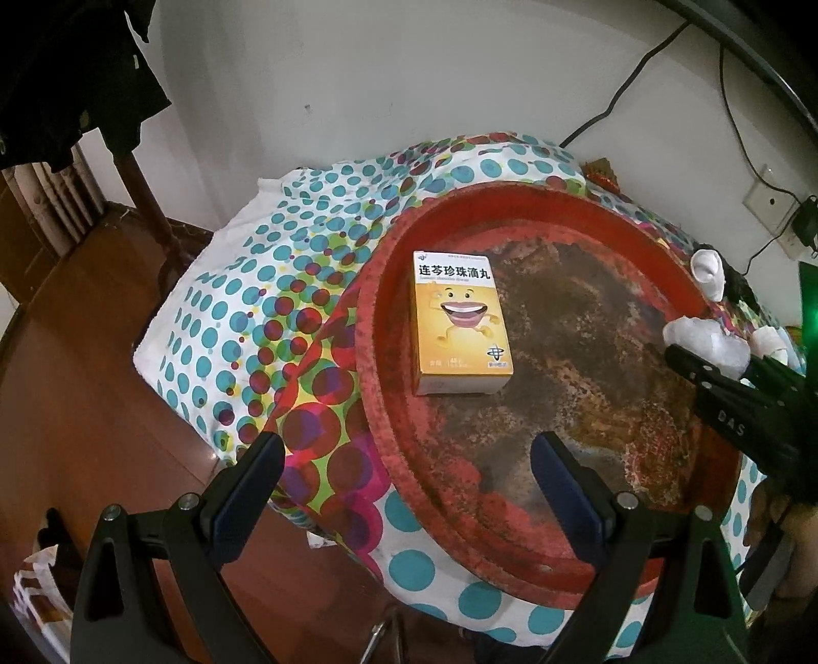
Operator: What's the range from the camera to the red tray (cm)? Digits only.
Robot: 23.4
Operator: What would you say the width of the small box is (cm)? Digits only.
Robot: 5.2
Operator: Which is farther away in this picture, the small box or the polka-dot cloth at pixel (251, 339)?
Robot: polka-dot cloth
